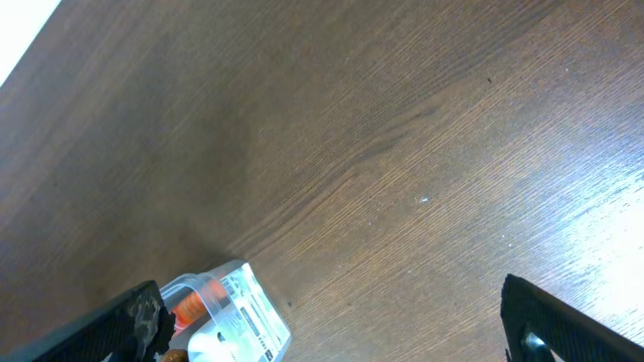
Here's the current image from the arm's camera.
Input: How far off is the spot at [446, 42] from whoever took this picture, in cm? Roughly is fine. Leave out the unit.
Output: 30
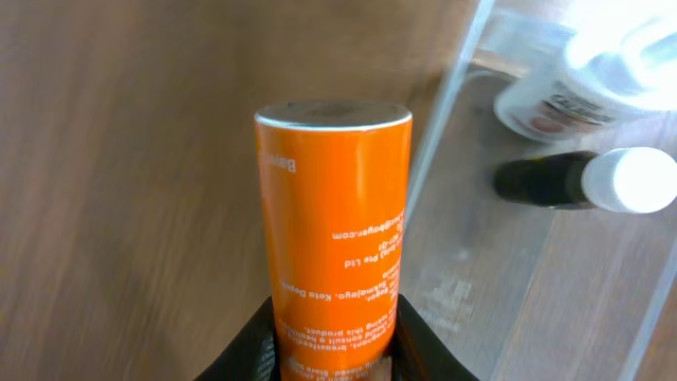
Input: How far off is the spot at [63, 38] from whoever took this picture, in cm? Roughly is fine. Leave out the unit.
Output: 31
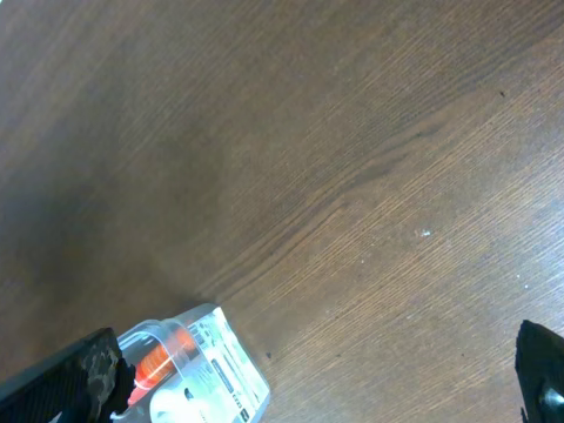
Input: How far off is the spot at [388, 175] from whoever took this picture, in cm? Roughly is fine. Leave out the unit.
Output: 32
